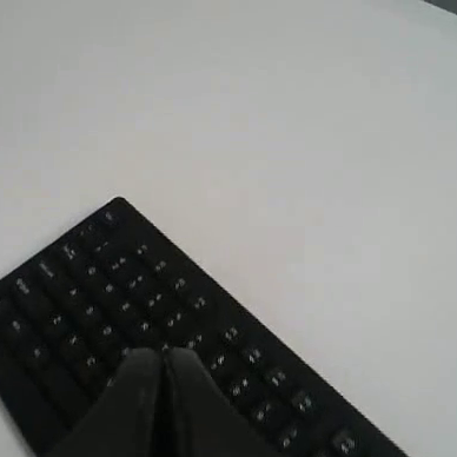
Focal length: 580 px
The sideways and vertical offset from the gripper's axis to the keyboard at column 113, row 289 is 1.0 inches left and 3.0 inches down.
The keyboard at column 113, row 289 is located 10.1 inches from the end effector's fingertips.
